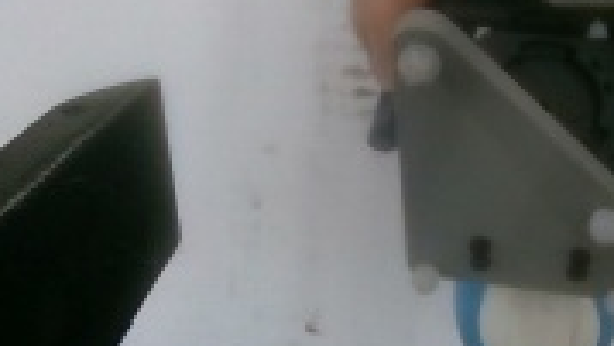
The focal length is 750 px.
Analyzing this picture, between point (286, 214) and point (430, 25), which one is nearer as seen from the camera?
point (430, 25)

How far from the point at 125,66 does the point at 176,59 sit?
0.101 feet

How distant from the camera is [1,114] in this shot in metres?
0.46

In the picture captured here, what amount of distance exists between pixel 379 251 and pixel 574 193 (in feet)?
0.90

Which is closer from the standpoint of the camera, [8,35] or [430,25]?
[430,25]

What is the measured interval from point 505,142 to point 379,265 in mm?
280

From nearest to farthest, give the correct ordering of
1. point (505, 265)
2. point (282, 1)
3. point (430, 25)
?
point (430, 25) < point (505, 265) < point (282, 1)

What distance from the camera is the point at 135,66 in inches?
16.84

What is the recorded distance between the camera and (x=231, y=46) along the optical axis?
1.340 feet

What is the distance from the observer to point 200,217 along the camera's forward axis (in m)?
0.43

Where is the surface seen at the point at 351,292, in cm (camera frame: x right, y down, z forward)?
(2.6, 6.5, 41.8)

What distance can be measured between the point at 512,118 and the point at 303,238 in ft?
0.96

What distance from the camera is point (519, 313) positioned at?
203 mm

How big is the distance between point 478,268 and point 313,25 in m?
0.25

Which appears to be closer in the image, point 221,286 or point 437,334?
point 437,334

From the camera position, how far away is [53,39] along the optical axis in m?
0.44

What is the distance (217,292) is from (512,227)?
1.015ft

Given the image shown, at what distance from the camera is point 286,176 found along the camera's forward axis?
1.362ft

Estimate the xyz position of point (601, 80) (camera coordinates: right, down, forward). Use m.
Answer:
(0.063, -0.020, 0.152)

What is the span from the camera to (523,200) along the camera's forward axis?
0.474 feet

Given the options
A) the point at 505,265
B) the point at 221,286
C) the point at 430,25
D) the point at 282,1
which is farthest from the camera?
the point at 221,286

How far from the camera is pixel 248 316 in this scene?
0.44 meters

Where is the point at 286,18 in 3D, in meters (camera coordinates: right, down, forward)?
(-0.010, -0.082, 0.396)
